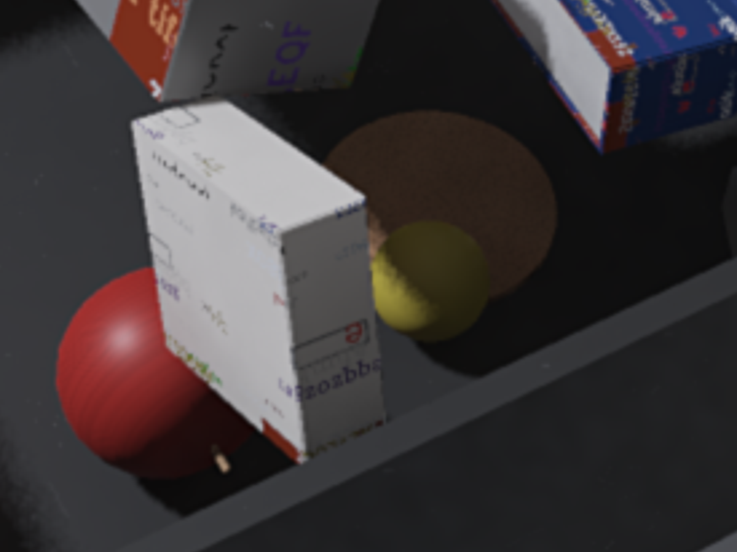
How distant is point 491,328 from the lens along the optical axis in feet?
2.582

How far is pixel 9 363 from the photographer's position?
77.0 centimetres

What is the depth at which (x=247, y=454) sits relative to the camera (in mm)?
752

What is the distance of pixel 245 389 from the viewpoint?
64.8 cm

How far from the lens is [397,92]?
851 millimetres

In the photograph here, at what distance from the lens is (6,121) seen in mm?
833

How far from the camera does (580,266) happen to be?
0.805 metres

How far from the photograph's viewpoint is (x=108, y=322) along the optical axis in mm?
700
